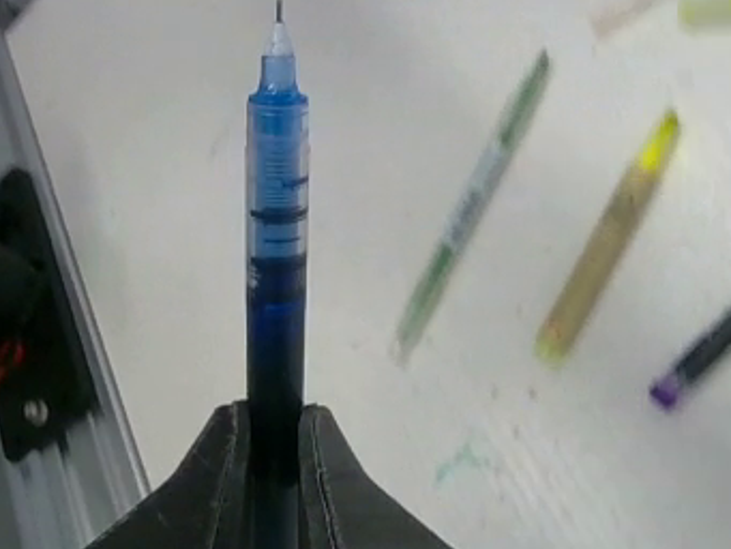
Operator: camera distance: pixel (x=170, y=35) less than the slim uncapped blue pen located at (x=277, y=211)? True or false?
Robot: false
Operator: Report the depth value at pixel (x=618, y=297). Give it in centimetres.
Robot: 32.4 cm
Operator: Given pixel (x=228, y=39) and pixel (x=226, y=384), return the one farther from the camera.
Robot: pixel (x=228, y=39)
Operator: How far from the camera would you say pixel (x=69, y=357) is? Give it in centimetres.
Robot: 45.9 cm
